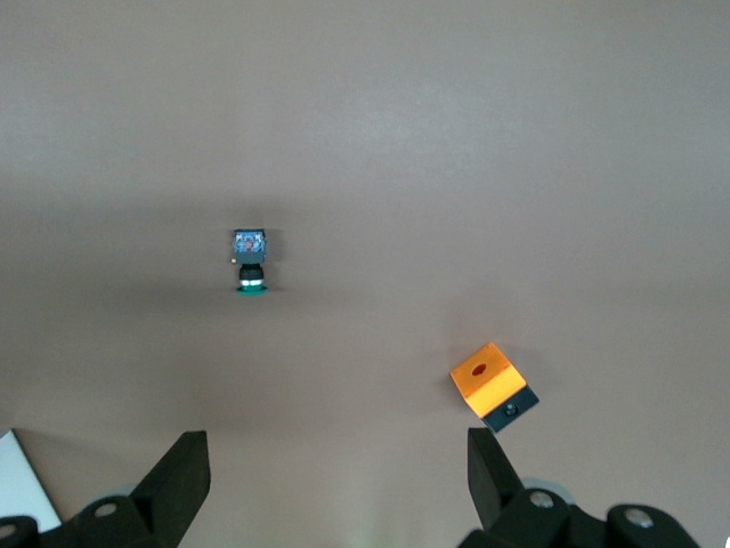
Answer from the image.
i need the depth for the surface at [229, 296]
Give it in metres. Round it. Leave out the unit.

0.56

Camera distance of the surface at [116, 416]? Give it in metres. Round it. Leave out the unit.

0.59

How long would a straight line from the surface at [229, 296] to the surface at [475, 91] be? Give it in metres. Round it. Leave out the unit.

0.39

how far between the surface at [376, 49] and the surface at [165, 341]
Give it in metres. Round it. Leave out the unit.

0.45

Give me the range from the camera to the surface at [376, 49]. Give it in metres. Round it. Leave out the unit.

0.50

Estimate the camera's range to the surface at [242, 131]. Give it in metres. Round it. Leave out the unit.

0.51

